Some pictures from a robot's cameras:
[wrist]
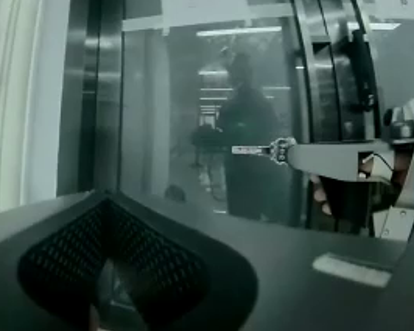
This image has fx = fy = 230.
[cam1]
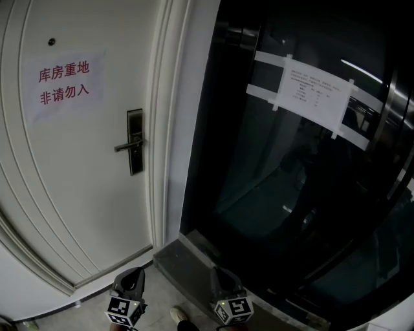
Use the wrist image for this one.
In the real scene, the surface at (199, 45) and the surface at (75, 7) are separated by 0.487 m, point to point.
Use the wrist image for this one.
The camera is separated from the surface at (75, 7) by 0.602 m.
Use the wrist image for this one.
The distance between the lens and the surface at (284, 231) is 0.092 m.
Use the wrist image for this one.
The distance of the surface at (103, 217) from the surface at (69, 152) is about 0.698 m.
